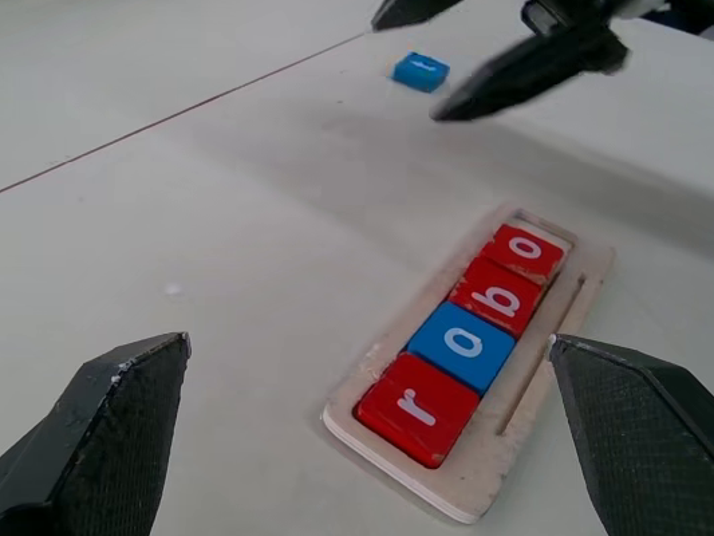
**Question:** Not the length, the width: how wide is the blue block at [422, 71]?
1: 8.1 centimeters
2: 3.5 centimeters
3: 12.4 centimeters
4: 5.3 centimeters
**Answer:** 2: 3.5 centimeters

**Question:** Depth estimate for the blue block at [422, 71], please.
1: 57.7 centimeters
2: 34.9 centimeters
**Answer:** 2: 34.9 centimeters

